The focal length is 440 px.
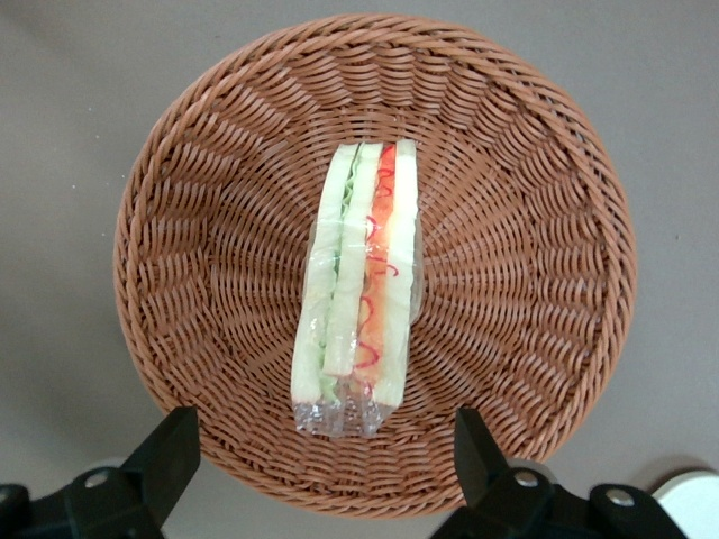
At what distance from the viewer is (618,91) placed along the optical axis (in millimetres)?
265

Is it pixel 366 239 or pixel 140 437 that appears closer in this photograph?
pixel 366 239

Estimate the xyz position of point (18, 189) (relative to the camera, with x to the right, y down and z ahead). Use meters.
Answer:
(-0.235, -0.059, 0.296)

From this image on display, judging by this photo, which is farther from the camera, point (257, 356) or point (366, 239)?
point (257, 356)

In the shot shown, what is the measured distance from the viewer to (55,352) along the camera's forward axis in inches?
12.69

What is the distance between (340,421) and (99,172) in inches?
9.46

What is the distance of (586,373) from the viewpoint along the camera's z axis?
245mm

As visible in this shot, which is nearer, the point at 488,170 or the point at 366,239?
the point at 366,239

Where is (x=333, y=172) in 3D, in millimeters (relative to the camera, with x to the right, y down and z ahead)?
(-16, -56, 237)

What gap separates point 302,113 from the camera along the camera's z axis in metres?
0.263

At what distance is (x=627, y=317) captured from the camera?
237 millimetres

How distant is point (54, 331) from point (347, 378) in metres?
0.262

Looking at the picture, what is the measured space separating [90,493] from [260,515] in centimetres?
28.7

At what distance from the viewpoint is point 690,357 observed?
0.301 m

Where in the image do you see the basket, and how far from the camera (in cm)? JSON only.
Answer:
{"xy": [203, 225], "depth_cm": 28.2}

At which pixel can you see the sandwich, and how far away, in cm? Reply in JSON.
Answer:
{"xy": [360, 282], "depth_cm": 19.7}

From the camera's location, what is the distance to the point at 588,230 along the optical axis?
23.8cm

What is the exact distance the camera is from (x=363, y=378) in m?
0.178

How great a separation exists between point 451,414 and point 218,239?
199 millimetres
